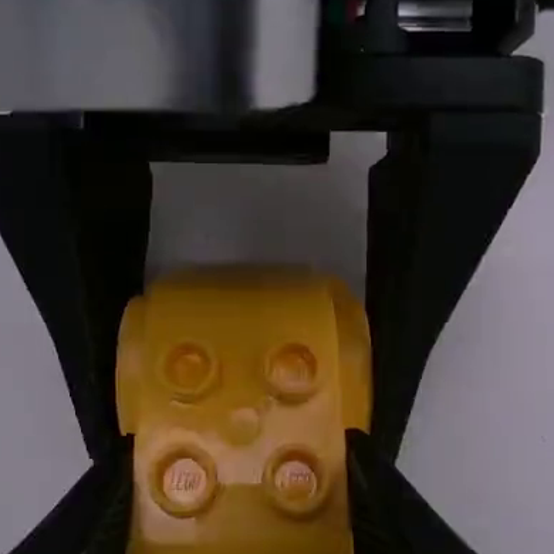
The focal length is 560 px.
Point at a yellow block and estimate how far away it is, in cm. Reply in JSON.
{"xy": [245, 361], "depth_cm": 8.9}
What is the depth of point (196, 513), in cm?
7.9
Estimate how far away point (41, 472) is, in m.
0.136
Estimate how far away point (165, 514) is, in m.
0.079
